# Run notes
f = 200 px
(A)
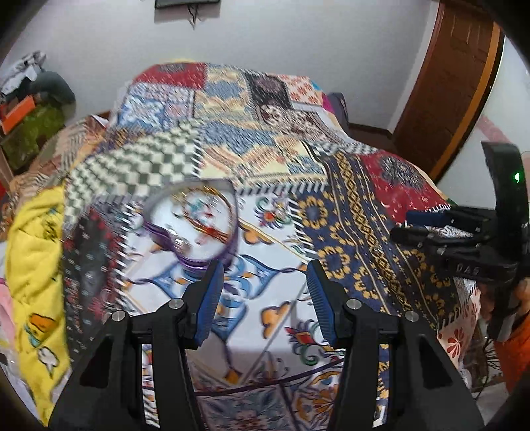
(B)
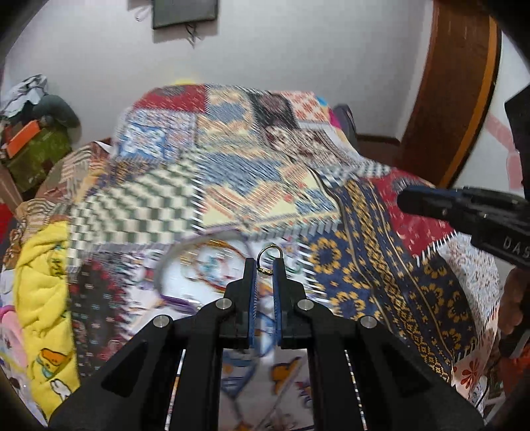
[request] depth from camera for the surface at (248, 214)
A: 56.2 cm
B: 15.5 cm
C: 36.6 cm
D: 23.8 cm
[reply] D
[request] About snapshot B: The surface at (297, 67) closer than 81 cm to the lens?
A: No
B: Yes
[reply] A
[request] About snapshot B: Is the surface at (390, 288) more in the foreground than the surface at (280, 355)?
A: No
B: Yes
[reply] A
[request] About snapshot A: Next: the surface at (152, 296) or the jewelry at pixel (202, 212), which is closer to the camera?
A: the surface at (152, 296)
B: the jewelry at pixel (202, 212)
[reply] A
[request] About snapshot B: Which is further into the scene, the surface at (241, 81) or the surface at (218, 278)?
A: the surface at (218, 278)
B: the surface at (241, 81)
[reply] B
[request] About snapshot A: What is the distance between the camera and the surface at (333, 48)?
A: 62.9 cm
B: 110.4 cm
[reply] B
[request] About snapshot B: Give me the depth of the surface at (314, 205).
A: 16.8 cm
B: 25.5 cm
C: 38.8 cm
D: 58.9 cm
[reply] B
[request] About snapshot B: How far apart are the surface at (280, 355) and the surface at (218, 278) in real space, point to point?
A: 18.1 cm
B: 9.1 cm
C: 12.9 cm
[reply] B
